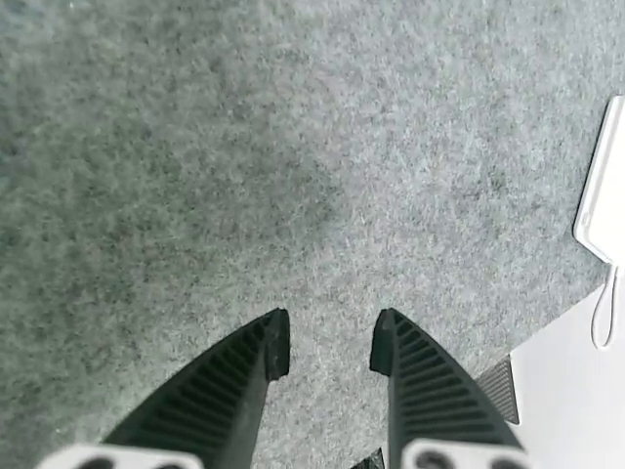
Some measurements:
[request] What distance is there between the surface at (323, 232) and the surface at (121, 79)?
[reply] Roughly 9.3 centimetres.
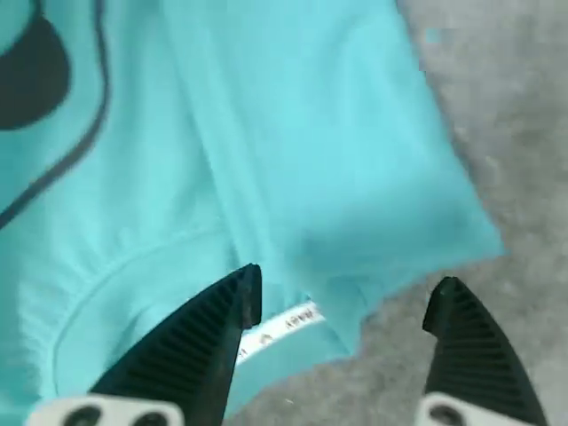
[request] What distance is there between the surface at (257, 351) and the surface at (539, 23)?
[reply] Roughly 15.9 centimetres.
